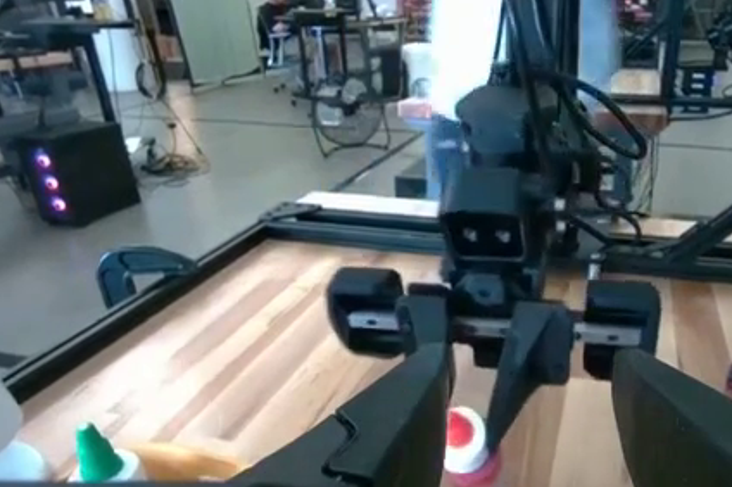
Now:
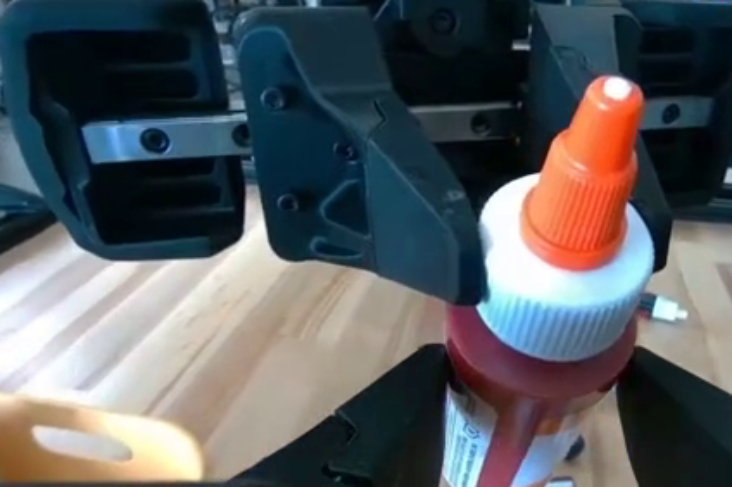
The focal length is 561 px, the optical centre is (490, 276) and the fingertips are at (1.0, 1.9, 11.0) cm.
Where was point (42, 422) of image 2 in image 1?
[208, 473]
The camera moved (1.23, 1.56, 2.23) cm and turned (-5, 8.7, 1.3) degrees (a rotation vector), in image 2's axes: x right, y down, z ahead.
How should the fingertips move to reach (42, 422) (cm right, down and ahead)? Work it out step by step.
Same point in image 1: (208, 473)
Lens distortion: small
Without the rotation = (208, 473) rotated by (5, -8.7, -1.3) degrees = (106, 443)
Disparity in x = 106 - 42 = 64 px
Pixels from centre = 106 - 490 = -384 px
Depth = (focal length * move right - pixels from centre * move ahead) / disparity = (561 * 1.23 - (-384) * 2.23) / 64 = (690.03 - (-856.32)) / 64 = 1546.35 / 64 = 24.2 cm
Right of the camera ≈ -19.6 cm
Down from the camera ≈ 6.4 cm
Offset = (right, down, depth) - fingertips = (-19.6, 6.4, 24.2) - (1.0, 1.9, 11.0) = (-20.6, 4.5, 13.2) cm
Between the fingers? no
